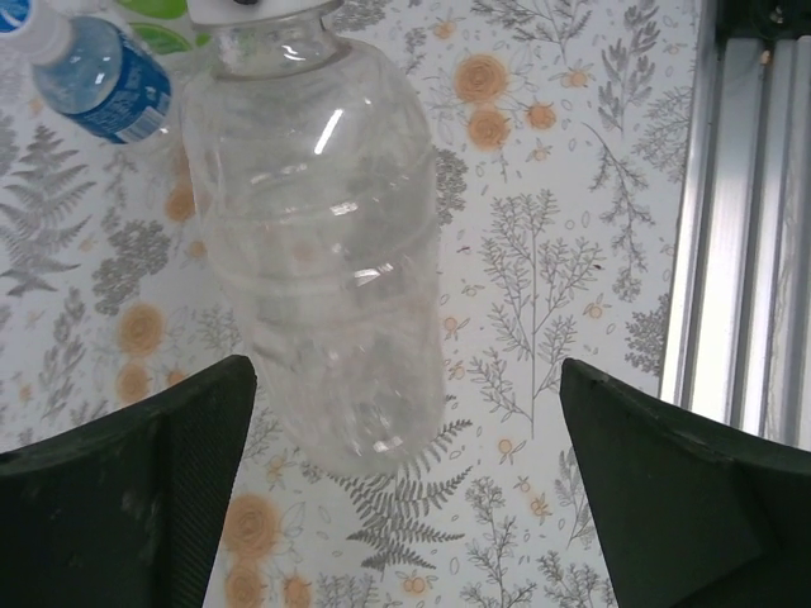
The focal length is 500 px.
To reach the bottle at column 94, row 76, the hand has to go left.
